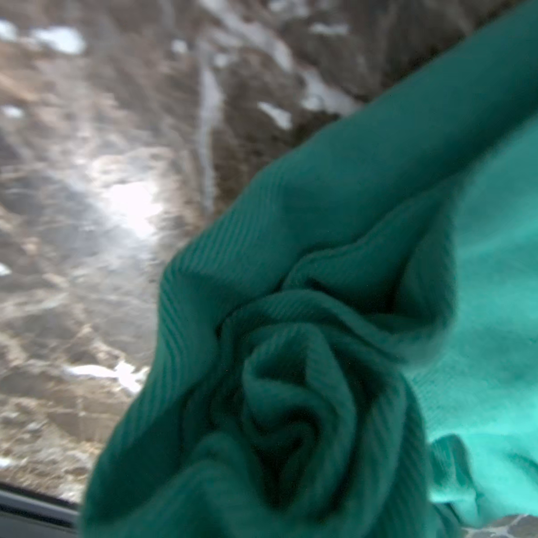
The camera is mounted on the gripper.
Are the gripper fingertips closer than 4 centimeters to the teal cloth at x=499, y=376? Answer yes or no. no
